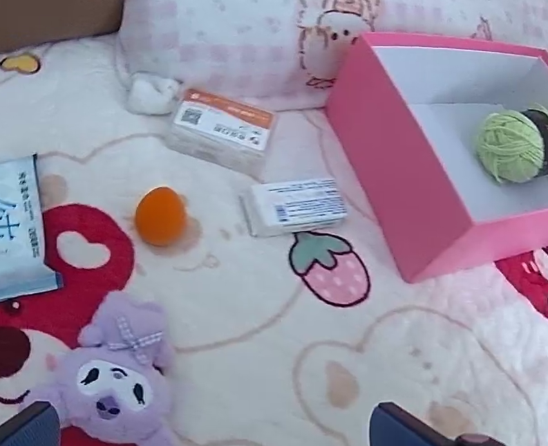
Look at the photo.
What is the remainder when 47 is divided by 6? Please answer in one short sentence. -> The remainder is 5.
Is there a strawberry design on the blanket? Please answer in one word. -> Yes
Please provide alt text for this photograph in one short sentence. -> A plush toy, small packages, an orange egg-shaped object and an open pink box rest on a patterned blanket.
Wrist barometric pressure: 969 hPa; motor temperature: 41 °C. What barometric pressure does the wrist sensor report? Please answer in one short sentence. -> The wrist sensor reports a barometric pressure of 969 hPa.
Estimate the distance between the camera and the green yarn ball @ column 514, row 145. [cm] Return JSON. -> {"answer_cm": 50.5}
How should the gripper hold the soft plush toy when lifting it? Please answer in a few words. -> Gently, around its body.
